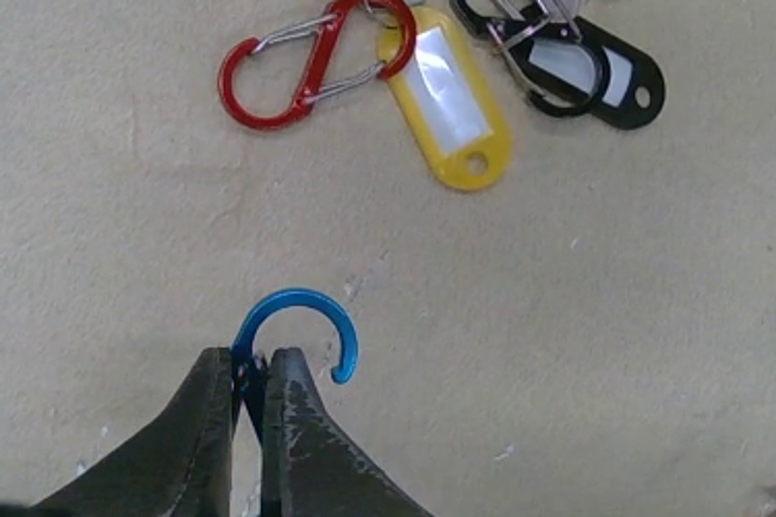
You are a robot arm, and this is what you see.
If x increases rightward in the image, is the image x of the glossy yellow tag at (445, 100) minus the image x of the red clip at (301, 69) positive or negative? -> Positive
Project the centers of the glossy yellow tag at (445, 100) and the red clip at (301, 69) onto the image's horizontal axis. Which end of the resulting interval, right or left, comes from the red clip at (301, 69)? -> Left
